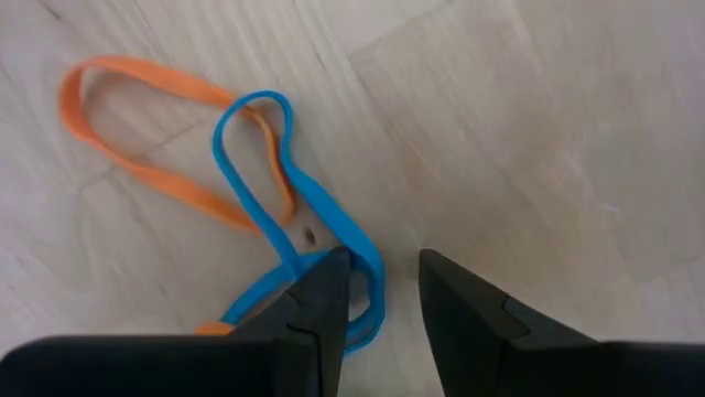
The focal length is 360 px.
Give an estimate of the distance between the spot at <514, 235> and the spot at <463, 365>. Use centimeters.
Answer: It comes to 4.6 centimeters.
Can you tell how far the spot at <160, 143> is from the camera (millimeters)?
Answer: I'd say 108 millimeters.
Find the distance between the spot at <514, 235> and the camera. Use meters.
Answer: I'd estimate 0.106 meters.
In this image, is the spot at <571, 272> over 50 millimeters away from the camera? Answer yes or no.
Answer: yes
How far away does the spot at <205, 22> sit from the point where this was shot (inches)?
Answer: About 4.0 inches.
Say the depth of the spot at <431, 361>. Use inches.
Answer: That's 4.5 inches.
